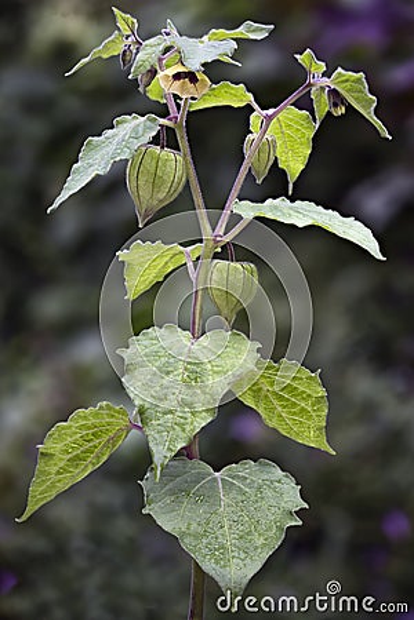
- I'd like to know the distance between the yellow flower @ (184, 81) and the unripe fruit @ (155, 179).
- About 0.040 meters
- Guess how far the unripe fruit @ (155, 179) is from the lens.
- About 0.563 meters
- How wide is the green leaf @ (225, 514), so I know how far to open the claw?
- About 0.061 meters
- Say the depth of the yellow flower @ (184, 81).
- About 0.553 meters
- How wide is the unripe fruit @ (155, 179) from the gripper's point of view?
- About 0.022 meters
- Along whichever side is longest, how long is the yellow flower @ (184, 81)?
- About 0.020 meters
